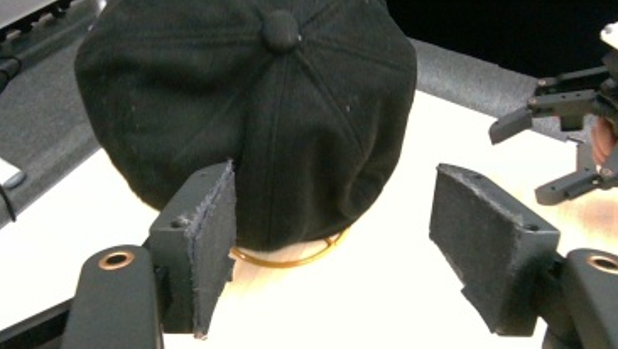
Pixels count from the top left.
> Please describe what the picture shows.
The picture shows a black cap resting over a golden-rimmed object on a pale surface, with dark gripper fingers in the foreground and part of another mechanical gripper at the right.
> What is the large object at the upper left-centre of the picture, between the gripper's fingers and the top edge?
It is a black cap.
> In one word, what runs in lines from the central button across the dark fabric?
Seams
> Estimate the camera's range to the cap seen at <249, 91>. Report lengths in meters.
0.182 meters.
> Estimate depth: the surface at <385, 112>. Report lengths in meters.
0.214 meters.
